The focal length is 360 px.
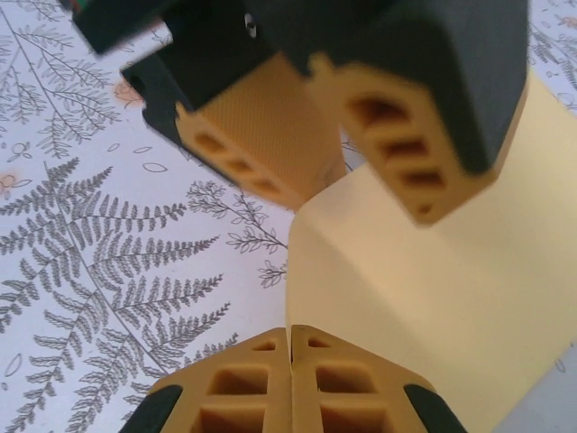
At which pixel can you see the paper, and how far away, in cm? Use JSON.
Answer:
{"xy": [433, 307], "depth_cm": 14.4}

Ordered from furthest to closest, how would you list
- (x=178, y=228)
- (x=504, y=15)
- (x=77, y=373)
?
(x=178, y=228)
(x=77, y=373)
(x=504, y=15)

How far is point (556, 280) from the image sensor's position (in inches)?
5.80

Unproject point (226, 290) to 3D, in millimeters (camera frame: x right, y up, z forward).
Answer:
(-26, -31, 150)

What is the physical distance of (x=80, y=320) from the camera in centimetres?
14.4

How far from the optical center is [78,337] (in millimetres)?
141

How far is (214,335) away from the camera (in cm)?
14.2

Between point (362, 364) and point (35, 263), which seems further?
point (35, 263)

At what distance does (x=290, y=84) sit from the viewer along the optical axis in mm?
102

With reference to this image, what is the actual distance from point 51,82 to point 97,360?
0.161m

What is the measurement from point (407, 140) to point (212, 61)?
0.050 meters

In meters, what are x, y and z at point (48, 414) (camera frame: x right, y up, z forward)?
(-0.089, -0.073, 0.129)

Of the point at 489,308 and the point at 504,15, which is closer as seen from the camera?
the point at 504,15

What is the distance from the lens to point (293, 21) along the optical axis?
0.165 ft

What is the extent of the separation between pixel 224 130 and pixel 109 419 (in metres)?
0.115

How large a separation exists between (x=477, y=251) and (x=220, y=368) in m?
0.126

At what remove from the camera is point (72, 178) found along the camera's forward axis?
6.87 inches

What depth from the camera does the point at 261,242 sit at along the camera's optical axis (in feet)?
0.522
